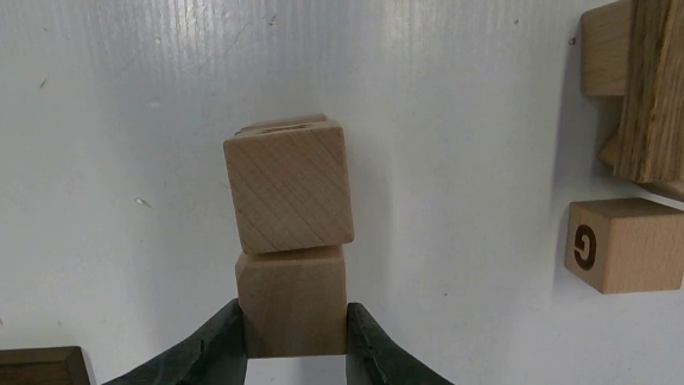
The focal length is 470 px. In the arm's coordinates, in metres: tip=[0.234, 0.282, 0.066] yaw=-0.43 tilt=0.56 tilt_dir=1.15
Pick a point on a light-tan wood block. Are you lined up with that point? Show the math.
Light-tan wood block: at (292, 301)
Going straight down, the gripper lands at: (296, 310)
Error right in the image ≈ -0.001 m
Error up in the image ≈ 0.011 m
Image right, in the arm's axes = (cos(yaw), sin(yaw)) = (cos(-0.43), sin(-0.43)) = (0.909, -0.417)
Image up, in the arm's axes = (-sin(yaw), cos(yaw)) = (0.417, 0.909)
Move = error right × image right + error up × image up = -0.001 × (0.909, -0.417) + 0.011 × (0.417, 0.909) = (0.004, 0.010) m
Goal = tip + move = (0.234, 0.282) + (0.004, 0.010) = (0.238, 0.292) m
Distance to move = √(0.004² + 0.010²) = 0.011 m
Lined up (within 0.02 m)? 0.011 < 0.02, so yes
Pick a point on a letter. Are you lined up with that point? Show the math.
Letter: at (625, 246)
Going straight down, the gripper lands at: (296, 310)
Error right in the image ≈ 0.118 m
Error up in the image ≈ 0.013 m
Image right, in the arm's axes = (cos(yaw), sin(yaw)) = (cos(-0.43), sin(-0.43)) = (0.909, -0.417)
Image up, in the arm's axes = (-sin(yaw), cos(yaw)) = (0.417, 0.909)
Move = error right × image right + error up × image up = 0.118 × (0.909, -0.417) + 0.013 × (0.417, 0.909) = (0.113, -0.037) m
Goal = tip + move = (0.234, 0.282) + (0.113, -0.037) = (0.347, 0.245) m
Distance to move = √(0.113² + (-0.037)²) = 0.119 m
Lined up (within 0.02 m)? 0.119 ≥ 0.02, so no
